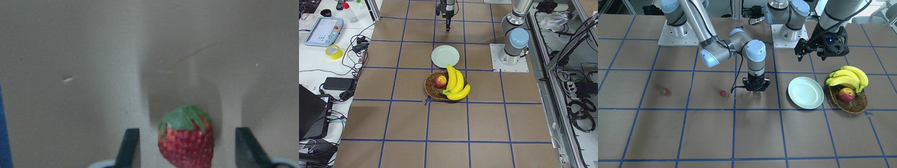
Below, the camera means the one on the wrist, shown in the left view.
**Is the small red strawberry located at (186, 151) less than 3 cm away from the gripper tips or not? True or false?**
True.

